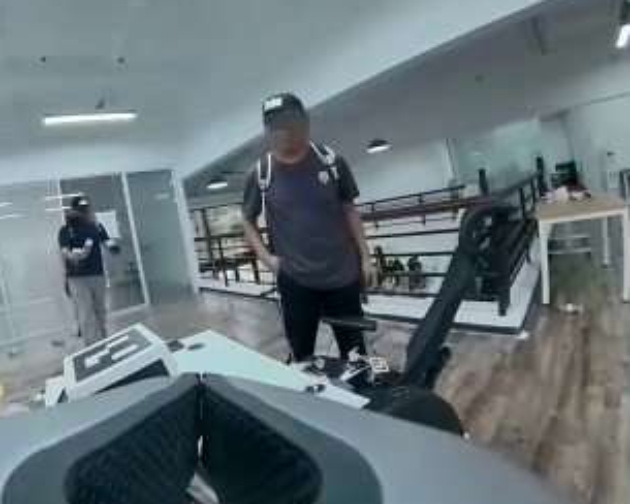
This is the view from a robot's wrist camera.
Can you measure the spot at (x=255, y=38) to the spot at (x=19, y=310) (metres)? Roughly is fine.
5.0 m
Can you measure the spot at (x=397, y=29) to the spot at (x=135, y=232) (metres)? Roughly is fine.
4.6 m
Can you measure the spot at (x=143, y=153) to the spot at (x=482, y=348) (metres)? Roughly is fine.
5.2 m
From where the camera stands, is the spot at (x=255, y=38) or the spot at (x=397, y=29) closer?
the spot at (x=397, y=29)
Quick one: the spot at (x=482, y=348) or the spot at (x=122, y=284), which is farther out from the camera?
the spot at (x=122, y=284)
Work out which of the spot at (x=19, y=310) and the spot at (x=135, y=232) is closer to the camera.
the spot at (x=19, y=310)
